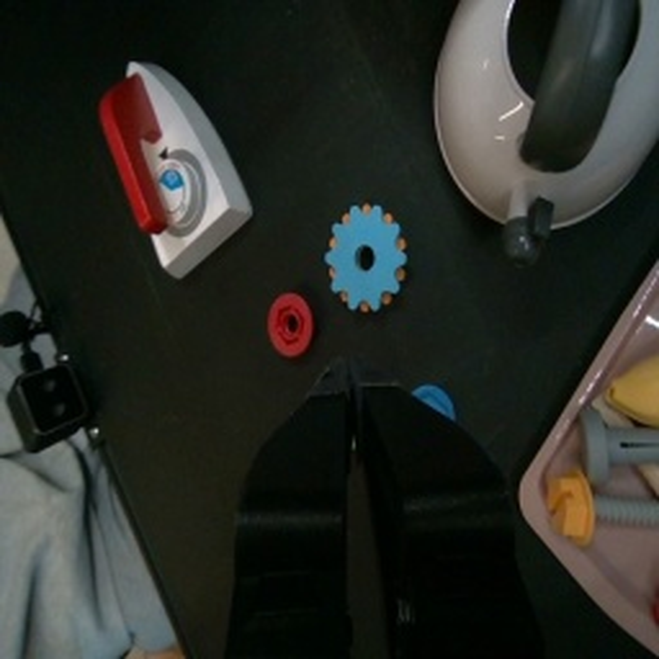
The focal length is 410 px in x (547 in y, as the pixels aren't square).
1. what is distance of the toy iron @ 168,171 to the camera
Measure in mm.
Approximately 265 millimetres
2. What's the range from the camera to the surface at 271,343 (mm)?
Approximately 299 millimetres
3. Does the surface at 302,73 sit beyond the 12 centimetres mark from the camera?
Yes
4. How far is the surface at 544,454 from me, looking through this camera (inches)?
Approximately 9.5 inches
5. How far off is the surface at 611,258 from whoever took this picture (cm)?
Approximately 23.7 centimetres
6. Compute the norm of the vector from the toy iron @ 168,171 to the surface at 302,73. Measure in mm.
Approximately 106 millimetres
